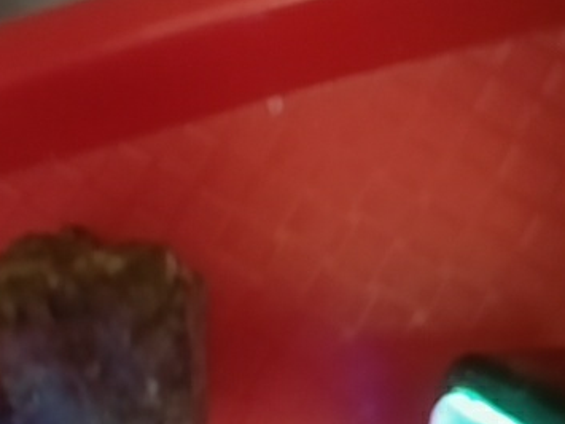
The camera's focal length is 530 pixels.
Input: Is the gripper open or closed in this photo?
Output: It isn't clear from this photo, as too little of the gripper can be seen.
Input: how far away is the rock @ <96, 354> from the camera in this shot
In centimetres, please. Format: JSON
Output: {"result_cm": 7.0}
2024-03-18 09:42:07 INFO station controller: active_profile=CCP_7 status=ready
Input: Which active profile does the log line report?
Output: CCP_7
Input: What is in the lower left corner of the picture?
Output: It's a rough, brown, blocky object that looks like a chunk of rock or something similar.
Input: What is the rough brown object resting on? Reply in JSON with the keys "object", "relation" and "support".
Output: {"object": "rough brown object", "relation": "on", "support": "red textured tray"}
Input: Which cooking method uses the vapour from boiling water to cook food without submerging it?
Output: Steaming
